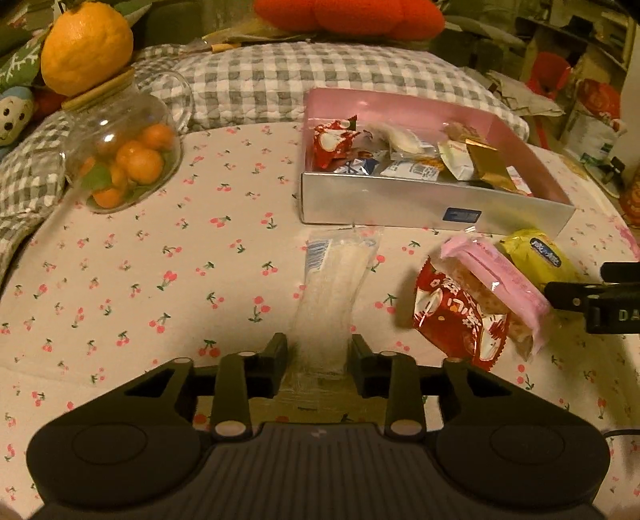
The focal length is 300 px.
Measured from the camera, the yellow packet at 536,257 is 188 mm away.
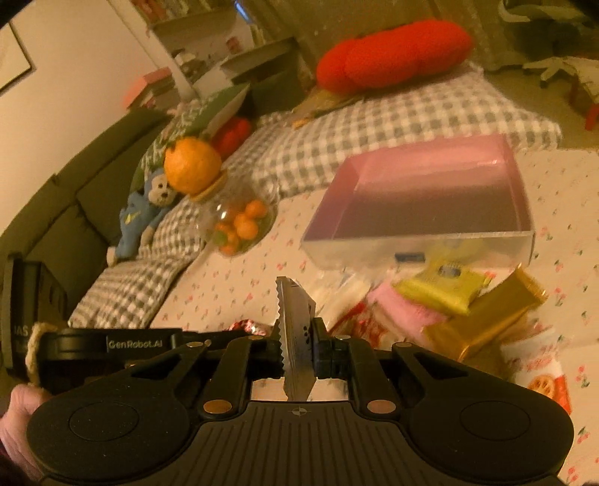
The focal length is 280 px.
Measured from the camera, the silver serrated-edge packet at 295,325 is 103 mm away.
